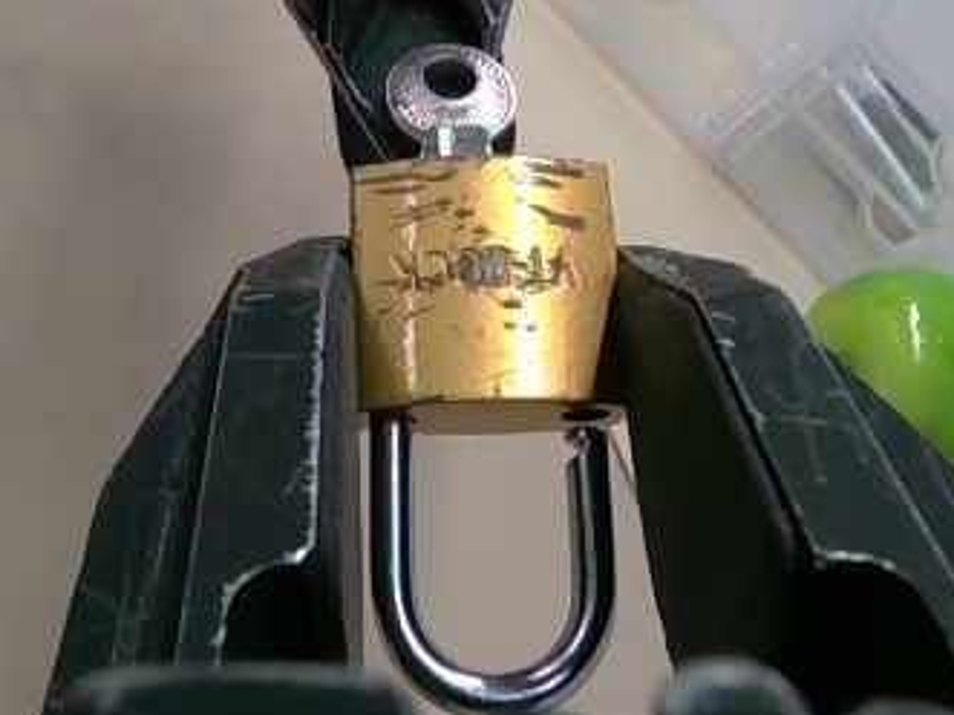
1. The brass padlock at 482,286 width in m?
0.022 m.
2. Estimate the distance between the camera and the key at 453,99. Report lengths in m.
0.116 m.
